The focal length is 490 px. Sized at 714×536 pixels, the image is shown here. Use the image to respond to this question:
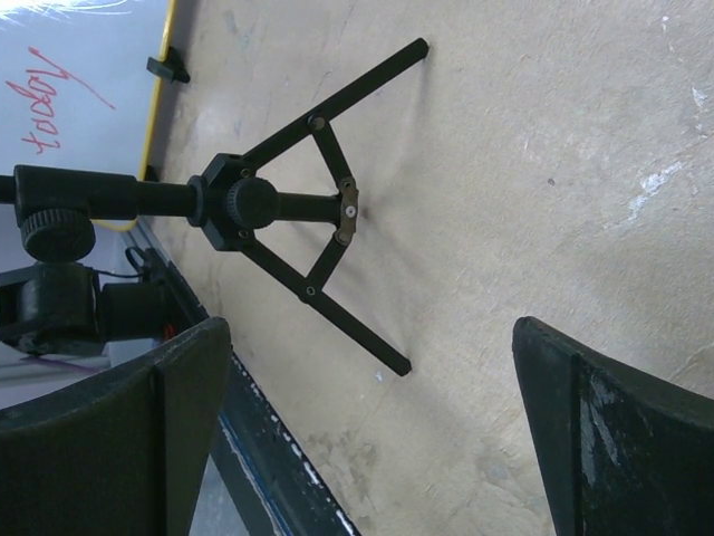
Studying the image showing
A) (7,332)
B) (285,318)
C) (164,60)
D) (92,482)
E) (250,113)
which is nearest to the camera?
(92,482)

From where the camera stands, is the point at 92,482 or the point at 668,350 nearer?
the point at 92,482

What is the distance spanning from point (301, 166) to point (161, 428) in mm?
248

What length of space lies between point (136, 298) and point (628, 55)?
0.48 metres

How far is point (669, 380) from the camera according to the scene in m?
0.15

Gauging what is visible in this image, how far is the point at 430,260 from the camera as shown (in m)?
0.23

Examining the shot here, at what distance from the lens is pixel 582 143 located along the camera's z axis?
17.1cm

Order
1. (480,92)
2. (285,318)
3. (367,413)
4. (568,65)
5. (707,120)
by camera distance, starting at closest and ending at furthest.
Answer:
(707,120) → (568,65) → (480,92) → (367,413) → (285,318)

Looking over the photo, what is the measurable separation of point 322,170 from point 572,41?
0.17 metres

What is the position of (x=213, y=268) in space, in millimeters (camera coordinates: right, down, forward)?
(-135, 1, 462)

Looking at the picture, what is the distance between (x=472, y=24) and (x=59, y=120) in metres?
0.51

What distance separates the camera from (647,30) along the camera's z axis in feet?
0.50

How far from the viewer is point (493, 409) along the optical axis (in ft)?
0.67

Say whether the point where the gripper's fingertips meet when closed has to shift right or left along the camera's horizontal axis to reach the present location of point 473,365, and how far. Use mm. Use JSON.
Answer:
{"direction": "right", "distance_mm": 47}

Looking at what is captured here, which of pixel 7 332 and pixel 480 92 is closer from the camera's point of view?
pixel 480 92

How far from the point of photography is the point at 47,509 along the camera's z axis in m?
0.07

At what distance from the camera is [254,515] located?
0.38 meters

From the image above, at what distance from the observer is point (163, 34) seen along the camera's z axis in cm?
48.6

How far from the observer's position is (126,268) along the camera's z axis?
2.327 ft

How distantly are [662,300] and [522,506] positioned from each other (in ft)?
0.33

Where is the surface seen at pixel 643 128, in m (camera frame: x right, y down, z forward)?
(0.093, -0.045, 0.154)

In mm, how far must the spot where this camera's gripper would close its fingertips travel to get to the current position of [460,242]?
85

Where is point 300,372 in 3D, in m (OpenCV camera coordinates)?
(-0.039, 0.072, 0.335)

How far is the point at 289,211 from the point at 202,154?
28.9 centimetres

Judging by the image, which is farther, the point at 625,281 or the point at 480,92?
the point at 480,92

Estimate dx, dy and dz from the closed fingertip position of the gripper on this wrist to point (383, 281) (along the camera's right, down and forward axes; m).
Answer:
(0.009, -0.010, 0.112)

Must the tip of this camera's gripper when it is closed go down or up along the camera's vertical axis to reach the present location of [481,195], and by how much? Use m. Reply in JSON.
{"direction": "up", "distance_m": 0.049}
